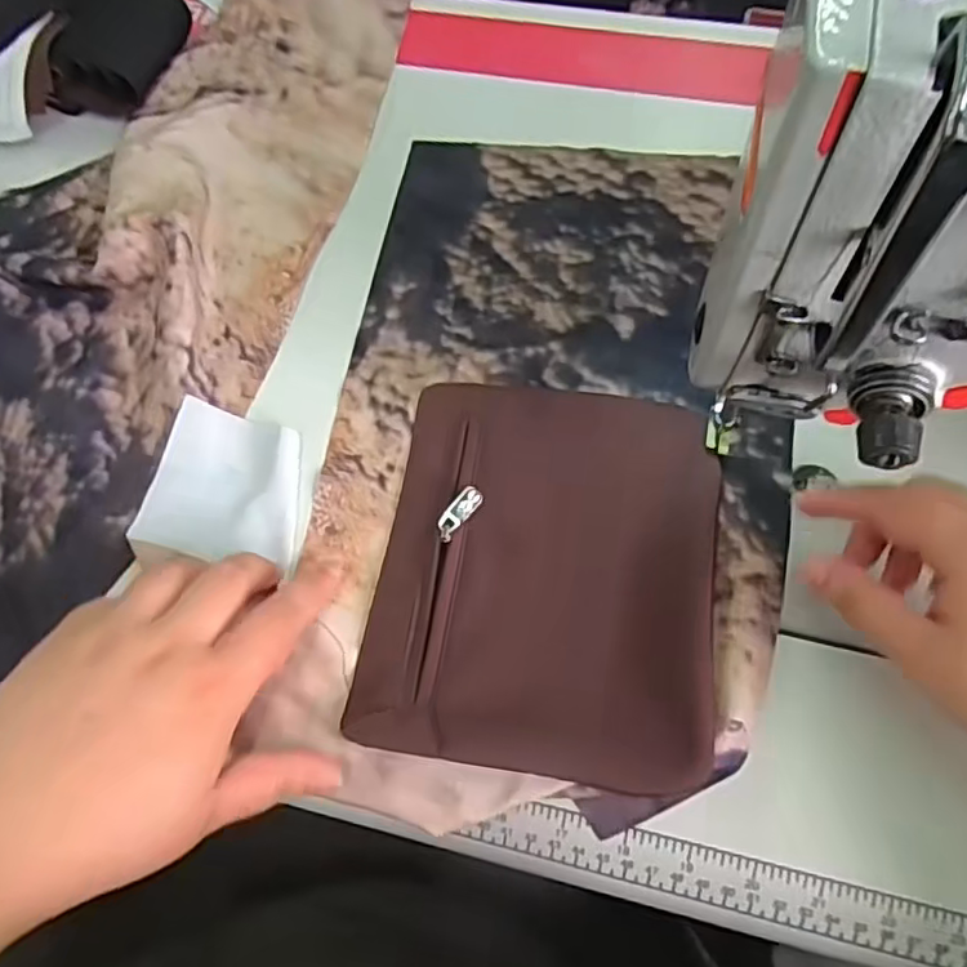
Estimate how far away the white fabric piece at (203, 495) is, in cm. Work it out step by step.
Opposite edges: (205, 402), (205, 561)
Physical size ≈ 7.8 cm
Size in the image = 561 − 402 = 159 px
Focal length ≈ 760 px
Depth = focal length × physical size ÷ size in the image = 760 × 7.8 ÷ 159 = 37.3 cm
